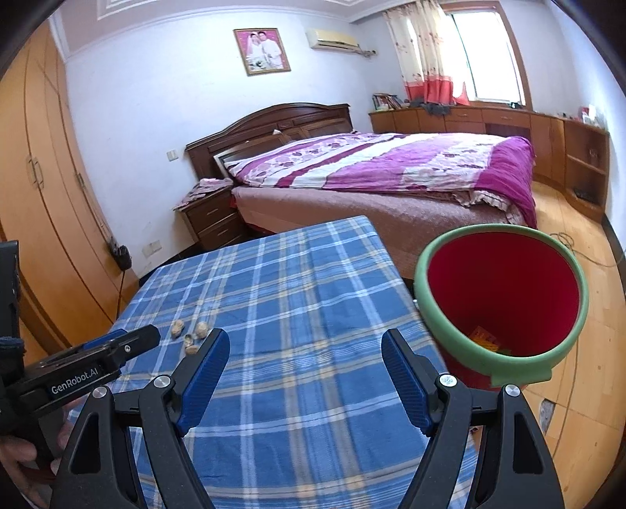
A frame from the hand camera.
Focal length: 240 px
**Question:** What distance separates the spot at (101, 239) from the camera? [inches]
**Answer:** Approximately 44.3 in.

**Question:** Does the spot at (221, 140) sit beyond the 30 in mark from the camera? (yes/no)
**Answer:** Yes.

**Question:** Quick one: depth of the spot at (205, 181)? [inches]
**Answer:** Approximately 69.4 in.

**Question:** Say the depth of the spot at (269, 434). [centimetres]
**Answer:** Approximately 17.9 cm.

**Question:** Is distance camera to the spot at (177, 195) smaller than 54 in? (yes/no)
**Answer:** No.

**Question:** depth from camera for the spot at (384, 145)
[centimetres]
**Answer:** Approximately 165.7 cm.

